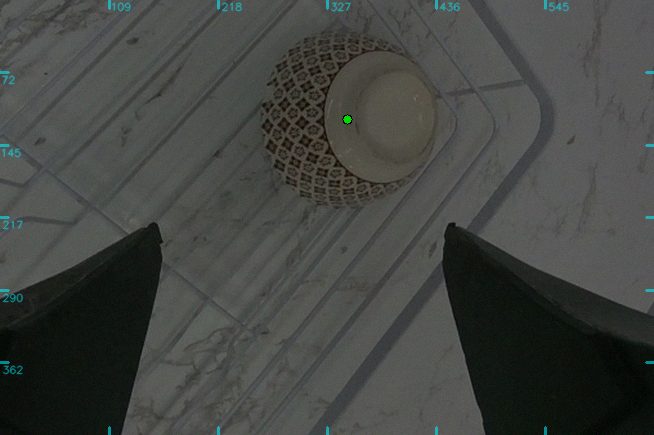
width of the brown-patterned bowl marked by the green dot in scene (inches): 4.0
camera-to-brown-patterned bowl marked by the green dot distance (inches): 10.5
